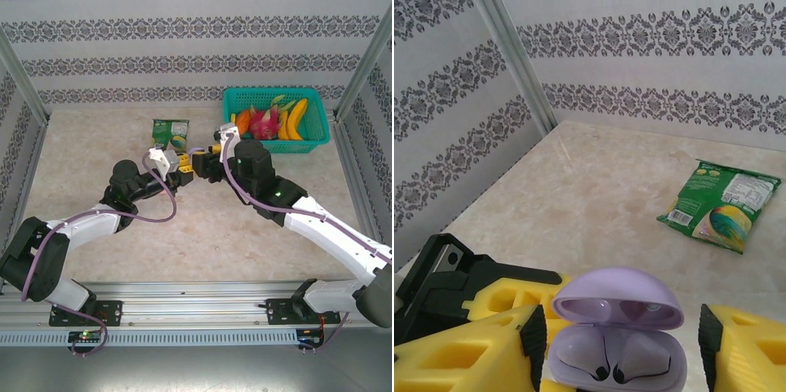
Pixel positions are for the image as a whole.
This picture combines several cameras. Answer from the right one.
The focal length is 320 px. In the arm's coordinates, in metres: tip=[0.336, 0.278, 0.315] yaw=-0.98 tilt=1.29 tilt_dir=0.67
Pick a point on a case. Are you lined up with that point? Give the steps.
Case: at (617, 364)
Going straight down, the gripper lands at: (639, 348)
Offset right in the image ≈ -0.008 m
Offset up in the image ≈ -0.003 m
Image right, in the arm's axes = (cos(yaw), sin(yaw)) = (cos(-0.98), sin(-0.98)) = (0.557, -0.830)
Image up, in the arm's axes = (-sin(yaw), cos(yaw)) = (0.830, 0.557)
Move = offset right × image right + offset up × image up = -0.008 × (0.557, -0.830) + (-0.003) × (0.830, 0.557) = (-0.007, 0.005) m
New position = tip + move = (0.336, 0.278) + (-0.007, 0.005) = (0.329, 0.283) m
Length of the move = √((-0.007)² + 0.005²) = 0.009 m
Lined up (within 0.02 m)? 0.009 < 0.02, so yes
